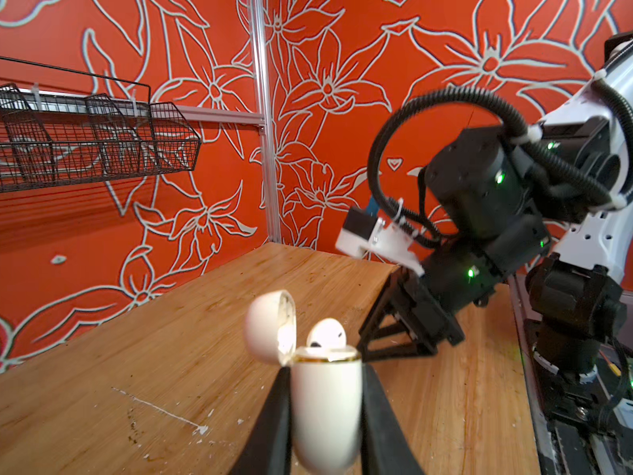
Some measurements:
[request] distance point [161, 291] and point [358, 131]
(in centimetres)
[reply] 66.2
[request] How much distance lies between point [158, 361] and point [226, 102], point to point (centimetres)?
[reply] 64.6
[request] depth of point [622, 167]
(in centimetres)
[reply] 23.4
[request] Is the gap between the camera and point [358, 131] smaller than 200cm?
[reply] yes
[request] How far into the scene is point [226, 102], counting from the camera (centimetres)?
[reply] 77.3
